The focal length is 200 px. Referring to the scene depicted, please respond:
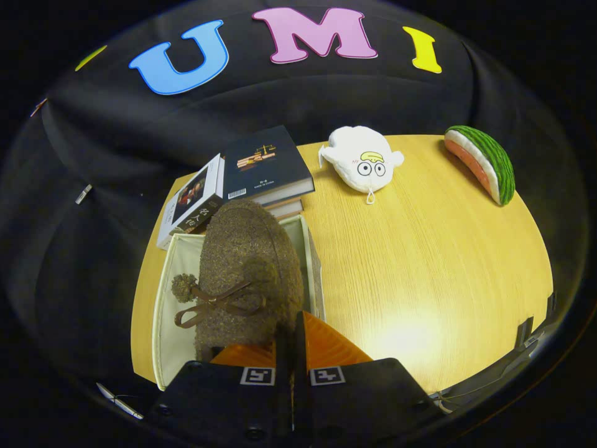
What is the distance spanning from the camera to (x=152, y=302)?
1.324 ft

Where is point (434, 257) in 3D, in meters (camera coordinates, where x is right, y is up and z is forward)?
(0.260, -0.069, 0.322)

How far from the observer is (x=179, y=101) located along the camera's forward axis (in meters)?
0.468

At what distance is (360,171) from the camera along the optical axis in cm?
39.3

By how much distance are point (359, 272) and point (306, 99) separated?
2.012ft

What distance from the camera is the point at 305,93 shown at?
53.3 centimetres

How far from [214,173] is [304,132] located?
404 mm

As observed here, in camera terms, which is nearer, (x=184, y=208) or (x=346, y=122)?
(x=184, y=208)

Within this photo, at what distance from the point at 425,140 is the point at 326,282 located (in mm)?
630

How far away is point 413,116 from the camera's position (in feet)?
1.998

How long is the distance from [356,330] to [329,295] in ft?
0.283

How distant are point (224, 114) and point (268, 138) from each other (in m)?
0.257

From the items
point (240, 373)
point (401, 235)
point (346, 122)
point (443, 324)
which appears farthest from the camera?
point (346, 122)

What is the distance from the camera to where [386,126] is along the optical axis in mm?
658

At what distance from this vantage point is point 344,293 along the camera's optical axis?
32.7 cm

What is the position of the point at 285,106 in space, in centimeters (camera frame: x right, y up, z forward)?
(-3.9, 44.9, 57.0)

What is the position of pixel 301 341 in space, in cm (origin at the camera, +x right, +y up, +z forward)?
(0.2, -7.5, 9.6)

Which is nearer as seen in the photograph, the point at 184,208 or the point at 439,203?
the point at 439,203

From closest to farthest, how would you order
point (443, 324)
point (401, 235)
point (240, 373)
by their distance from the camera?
point (240, 373), point (443, 324), point (401, 235)

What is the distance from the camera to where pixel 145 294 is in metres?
0.426

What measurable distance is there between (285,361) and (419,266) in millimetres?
335

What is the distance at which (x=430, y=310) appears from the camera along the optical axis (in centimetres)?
26.5
